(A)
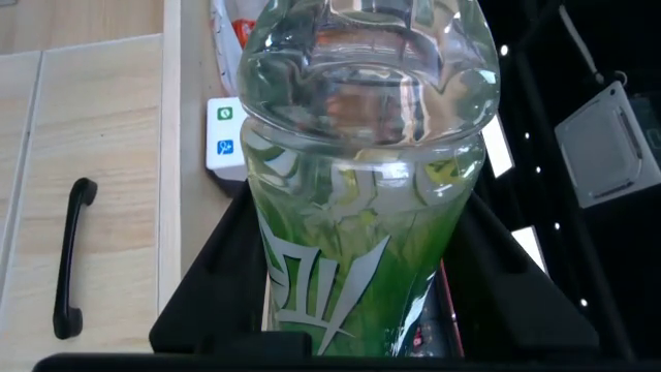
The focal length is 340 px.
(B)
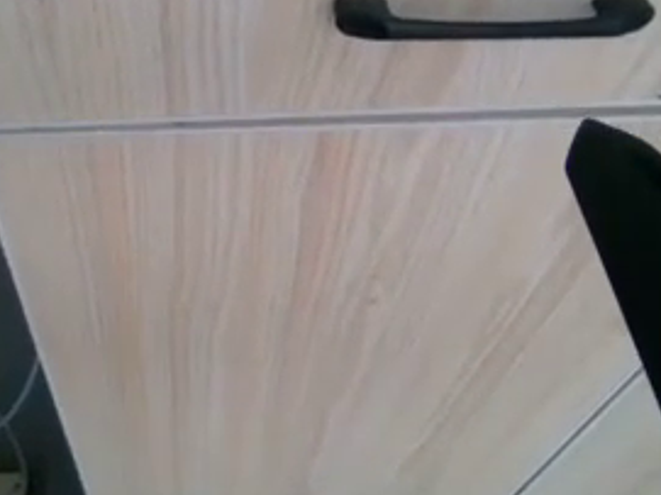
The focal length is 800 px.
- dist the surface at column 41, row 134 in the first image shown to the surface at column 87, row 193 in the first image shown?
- roughly 10.2 centimetres
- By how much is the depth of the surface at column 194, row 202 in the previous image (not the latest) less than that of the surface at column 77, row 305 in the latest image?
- 16.3 centimetres
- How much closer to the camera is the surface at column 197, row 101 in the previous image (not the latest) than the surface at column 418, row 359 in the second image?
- 25.0 centimetres
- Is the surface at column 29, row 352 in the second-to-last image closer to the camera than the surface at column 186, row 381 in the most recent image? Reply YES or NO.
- YES
